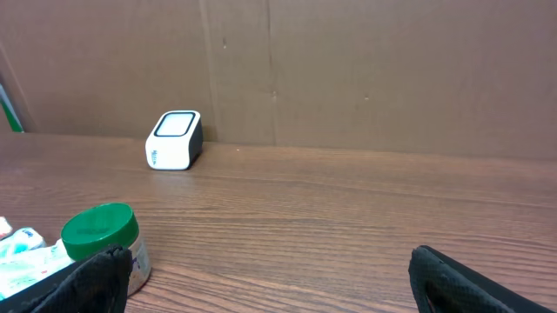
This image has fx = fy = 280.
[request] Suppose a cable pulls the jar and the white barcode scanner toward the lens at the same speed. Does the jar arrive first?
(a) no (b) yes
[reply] b
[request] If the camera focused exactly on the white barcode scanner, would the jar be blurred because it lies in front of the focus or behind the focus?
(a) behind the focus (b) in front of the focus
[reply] b
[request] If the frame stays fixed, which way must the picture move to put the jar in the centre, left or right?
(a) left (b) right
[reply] b
